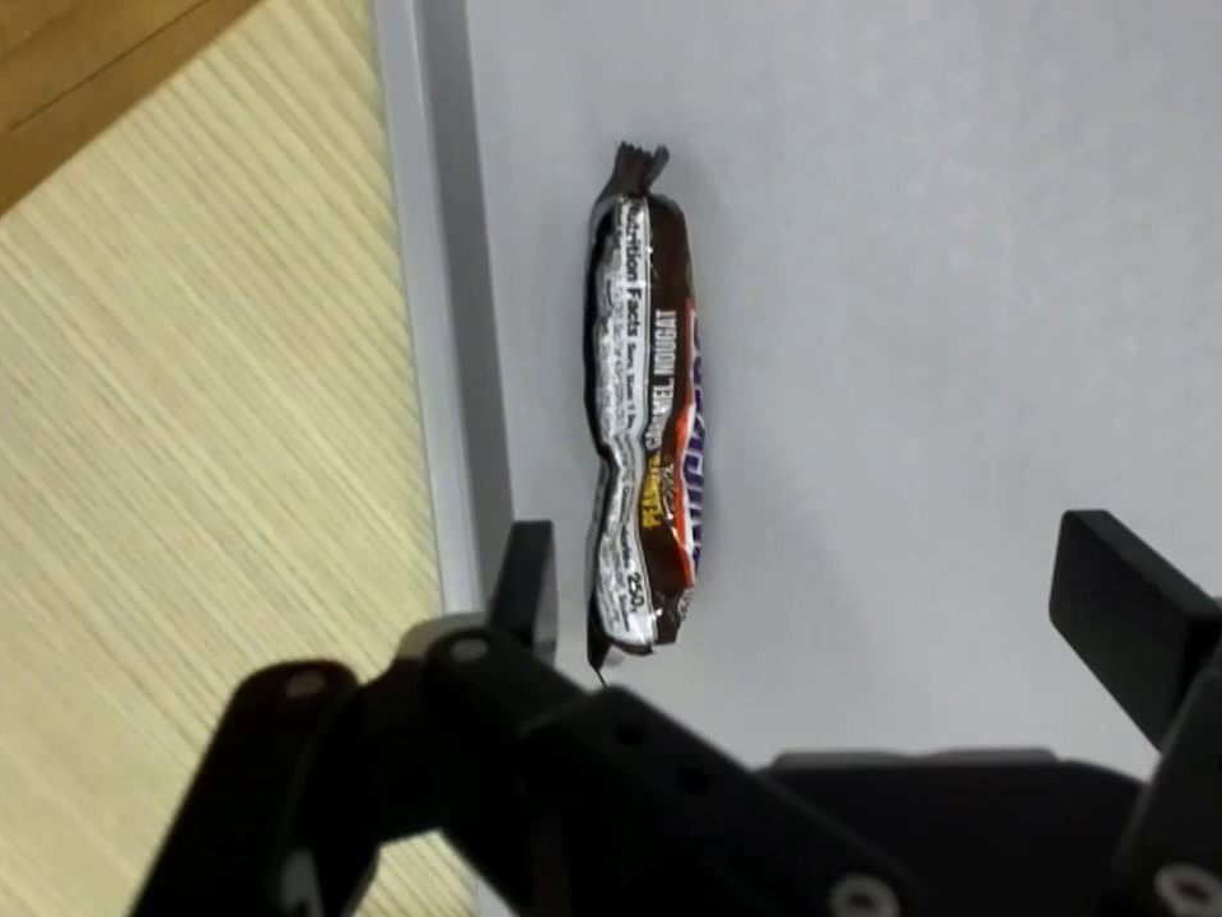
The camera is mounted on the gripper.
What's the spatial distance between the grey tray @ (979,280) and the candy bar @ (642,420)?
Answer: About 0.101 m.
how long is the thing, the candy bar
Answer: About 0.129 m.
